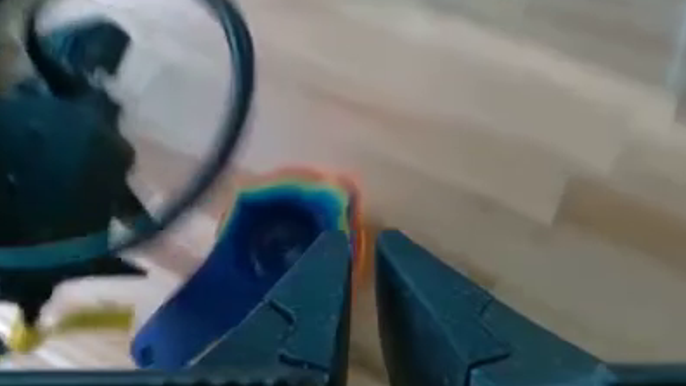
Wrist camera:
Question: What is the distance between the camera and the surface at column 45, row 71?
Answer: 241 mm

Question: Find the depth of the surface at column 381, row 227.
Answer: 367 mm

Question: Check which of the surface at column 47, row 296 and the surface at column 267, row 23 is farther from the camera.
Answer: the surface at column 267, row 23

